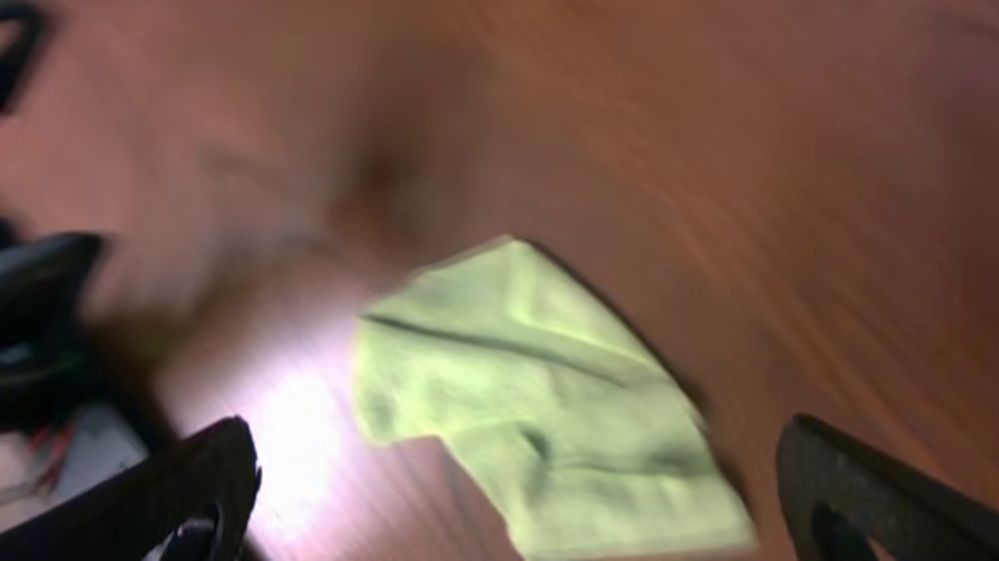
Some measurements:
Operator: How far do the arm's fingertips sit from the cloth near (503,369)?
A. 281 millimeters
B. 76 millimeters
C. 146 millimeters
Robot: A
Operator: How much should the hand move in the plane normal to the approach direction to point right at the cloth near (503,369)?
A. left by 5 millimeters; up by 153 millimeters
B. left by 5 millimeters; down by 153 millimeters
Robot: B
